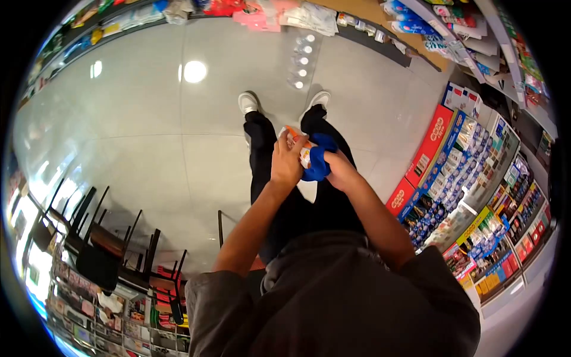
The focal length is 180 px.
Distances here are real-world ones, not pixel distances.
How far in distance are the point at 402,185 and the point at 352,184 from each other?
1.694 m

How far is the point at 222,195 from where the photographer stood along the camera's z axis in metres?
1.395

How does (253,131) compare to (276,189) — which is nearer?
(276,189)

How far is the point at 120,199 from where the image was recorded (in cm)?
127.4

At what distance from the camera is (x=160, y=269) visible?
5.905ft

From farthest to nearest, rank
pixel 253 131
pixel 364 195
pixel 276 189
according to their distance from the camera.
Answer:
pixel 253 131
pixel 276 189
pixel 364 195

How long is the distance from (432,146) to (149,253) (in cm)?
292.5

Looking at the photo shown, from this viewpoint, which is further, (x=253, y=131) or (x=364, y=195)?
(x=253, y=131)

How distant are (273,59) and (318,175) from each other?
0.869m

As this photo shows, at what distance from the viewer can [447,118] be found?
3.579ft

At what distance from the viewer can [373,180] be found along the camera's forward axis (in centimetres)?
169.1

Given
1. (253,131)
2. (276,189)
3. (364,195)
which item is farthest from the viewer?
(253,131)

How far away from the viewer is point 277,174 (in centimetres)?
45.8

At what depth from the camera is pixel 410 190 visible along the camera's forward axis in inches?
60.51

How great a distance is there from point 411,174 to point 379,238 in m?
1.599

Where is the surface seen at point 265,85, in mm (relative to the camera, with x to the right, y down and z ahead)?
(-122, -618, 1024)

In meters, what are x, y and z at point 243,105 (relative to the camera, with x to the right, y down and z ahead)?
(-0.235, -0.447, 0.950)

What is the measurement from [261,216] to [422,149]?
184.9 cm

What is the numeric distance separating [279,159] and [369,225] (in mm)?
278

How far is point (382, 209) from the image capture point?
14.64 inches

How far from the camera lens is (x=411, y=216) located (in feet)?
5.122

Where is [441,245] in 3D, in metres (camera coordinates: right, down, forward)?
(1.995, 0.781, 1.570)

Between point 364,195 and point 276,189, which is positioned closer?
point 364,195
